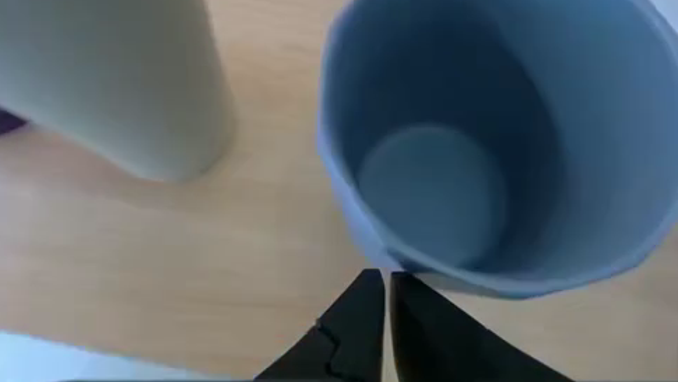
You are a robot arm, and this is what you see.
depth of the lavender mug at (x=496, y=136)
Roughly is fine. Spell it out. eighteen centimetres
Can you estimate how far the spot at pixel (x=171, y=20) is from the lavender mug at (x=496, y=136)? Roughly is fine. Spell it out. thirteen centimetres
Of the two, the spot at pixel (x=119, y=137) and the spot at pixel (x=171, y=20), which is closest to the camera? the spot at pixel (x=171, y=20)
